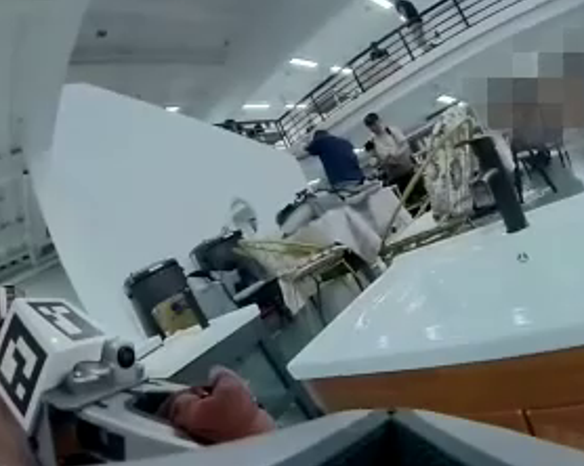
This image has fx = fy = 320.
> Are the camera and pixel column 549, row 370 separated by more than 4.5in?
yep
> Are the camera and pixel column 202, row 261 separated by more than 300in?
nope
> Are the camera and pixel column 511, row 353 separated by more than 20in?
nope
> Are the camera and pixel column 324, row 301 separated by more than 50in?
yep
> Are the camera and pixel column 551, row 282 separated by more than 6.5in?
yep
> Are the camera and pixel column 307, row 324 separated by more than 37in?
yep
